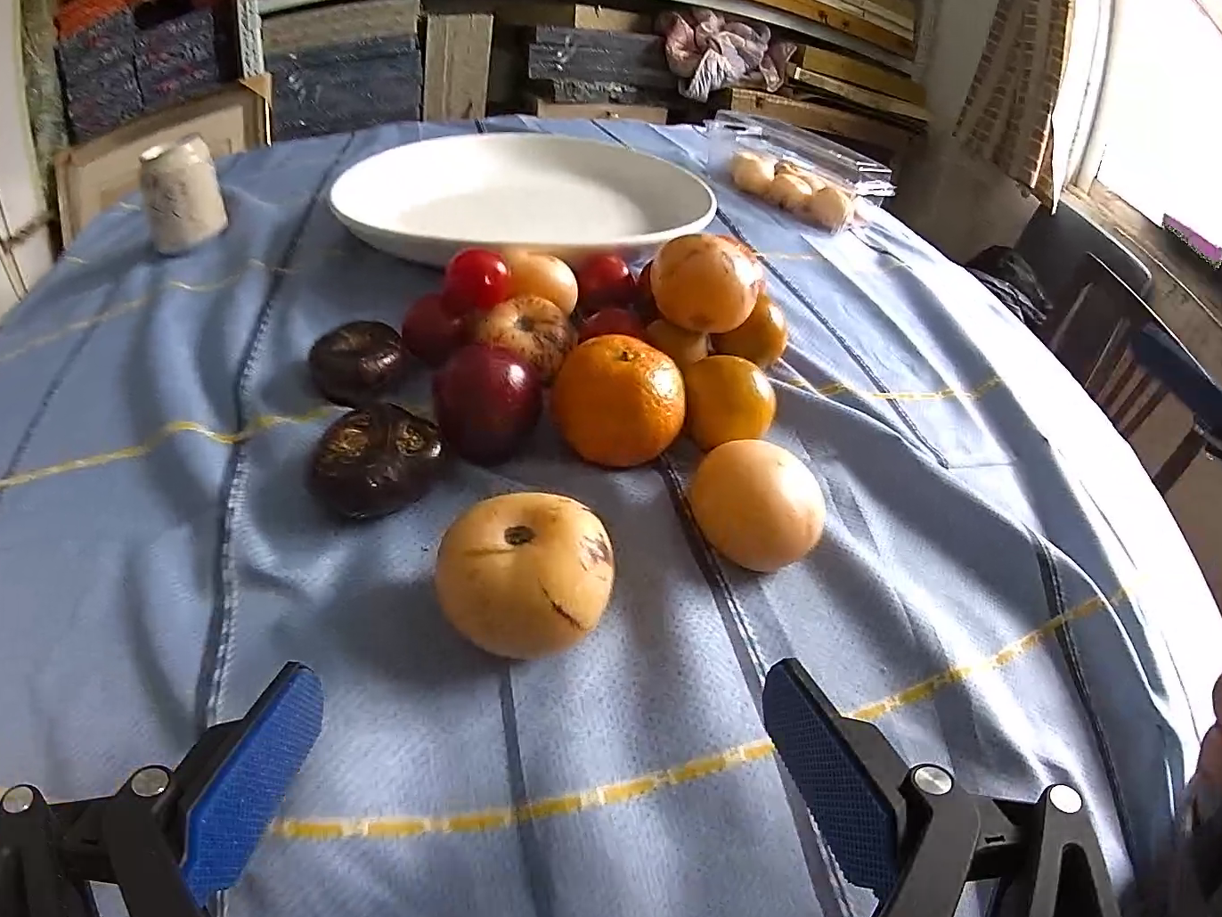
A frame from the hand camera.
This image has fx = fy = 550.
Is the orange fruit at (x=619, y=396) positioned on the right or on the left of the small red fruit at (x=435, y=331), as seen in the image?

right

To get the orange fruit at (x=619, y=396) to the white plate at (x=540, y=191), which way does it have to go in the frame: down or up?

up

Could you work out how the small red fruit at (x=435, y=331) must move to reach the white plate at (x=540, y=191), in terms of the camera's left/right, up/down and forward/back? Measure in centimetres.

4.2 centimetres right, 16.9 centimetres up, 15.1 centimetres forward

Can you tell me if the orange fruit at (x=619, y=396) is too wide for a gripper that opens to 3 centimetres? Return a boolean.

true

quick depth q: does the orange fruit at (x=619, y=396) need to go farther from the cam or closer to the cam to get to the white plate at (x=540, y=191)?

farther

